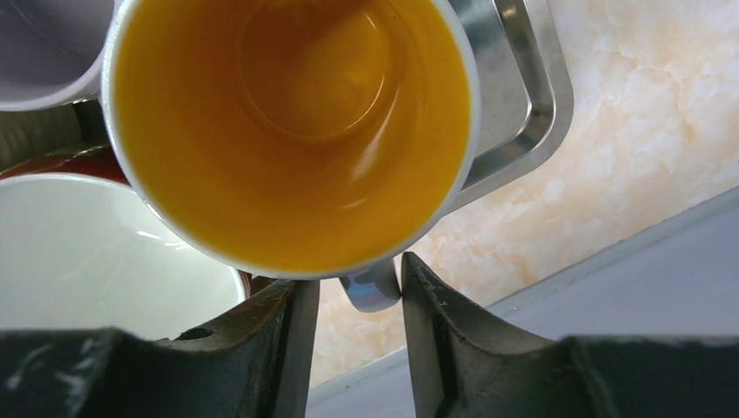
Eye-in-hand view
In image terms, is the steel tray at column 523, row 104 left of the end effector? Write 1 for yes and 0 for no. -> 0
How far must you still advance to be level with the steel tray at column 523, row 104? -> 10.1 cm
